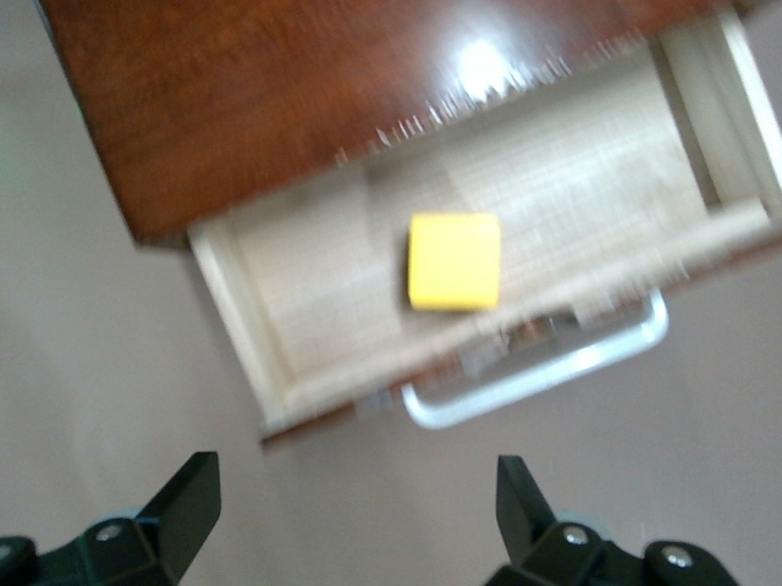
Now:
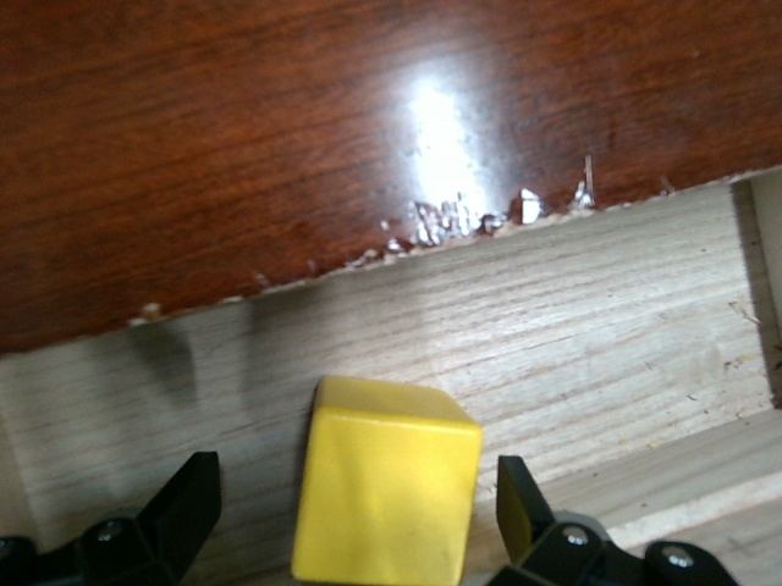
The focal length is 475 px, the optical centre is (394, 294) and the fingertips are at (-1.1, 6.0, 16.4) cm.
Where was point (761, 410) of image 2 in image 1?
[700, 220]
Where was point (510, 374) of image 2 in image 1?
[524, 211]
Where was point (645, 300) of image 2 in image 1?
[606, 154]
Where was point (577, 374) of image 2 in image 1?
[568, 210]
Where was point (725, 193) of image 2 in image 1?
[650, 70]
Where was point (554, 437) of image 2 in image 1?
[560, 252]
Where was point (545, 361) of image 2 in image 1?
[545, 202]
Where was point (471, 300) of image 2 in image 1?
[491, 167]
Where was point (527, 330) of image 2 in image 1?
[530, 182]
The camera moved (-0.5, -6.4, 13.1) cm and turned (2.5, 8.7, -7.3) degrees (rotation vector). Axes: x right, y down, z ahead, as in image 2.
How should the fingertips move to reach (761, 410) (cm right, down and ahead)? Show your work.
In image 1: (700, 220)
Lens distortion: small
Corrected for the turn = (700, 220) rotated by (-2.5, -8.7, 7.3) degrees = (610, 278)
Disparity in x = 610 - 761 = -151 px
Pixels from centre = 610 - 394 = 216 px
Depth = (focal length × move right - pixels from centre × move ahead) / disparity = (475 × (-0.5) - 216 × 13.1) / (-151) = (-237.5 - 2829.6) / (-151) = -3067.1 / (-151) = 20.3 cm
Right of the camera ≈ 15.9 cm
Down from the camera ≈ 5.0 cm
From the fingertips = (right, down, depth) - fingertips = (15.9, 5.0, 20.3) - (-1.1, 6.0, 16.4) = (17.0, -1.0, 3.9) cm
Between the fingers? no
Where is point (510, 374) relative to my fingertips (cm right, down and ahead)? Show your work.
In image 1: (524, 211)
Lens distortion: small
Corrected for the turn = (524, 211) rotated by (-2.5, -8.7, 7.3) degrees = (456, 246)
Disparity in y = 246 - 374 = -128 px
Pixels from centre = 246 - 294 = -48 px
Depth = (focal length × move down - pixels from centre × move ahead) / disparity = (475 × (-6.4) - (-48) × 13.1) / (-128) = (-3040 - (-628.8)) / (-128) = -2411.2 / (-128) = 18.8 cm
Right of the camera = (x - centre x) × depth / focal length = (510 - 394) × 18.8 / 475 = 4.6 cm
Down from the camera = (y - centre y) × depth / focal length = (374 - 294) × 18.8 / 475 = 3.2 cm
From the fingertips = (right, down, depth) - fingertips = (4.6, 3.2, 18.8) - (-1.1, 6.0, 16.4) = (5.7, -2.8, 2.4) cm
Between the fingers? no
